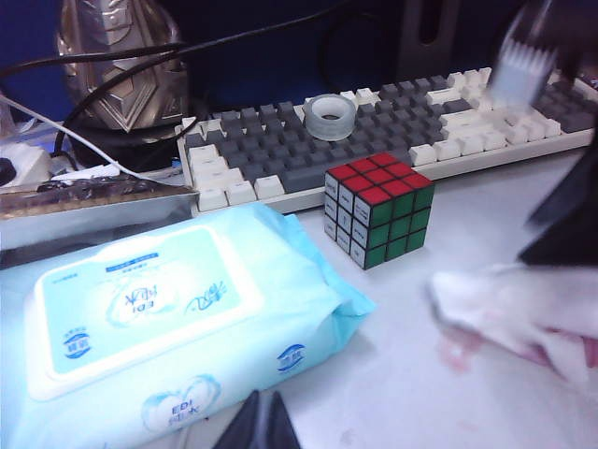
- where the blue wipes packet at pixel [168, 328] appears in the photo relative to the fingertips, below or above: above
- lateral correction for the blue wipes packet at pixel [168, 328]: left
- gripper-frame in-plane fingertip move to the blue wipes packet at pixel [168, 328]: 6cm to the left / 6cm down
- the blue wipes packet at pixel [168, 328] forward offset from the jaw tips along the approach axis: 9cm
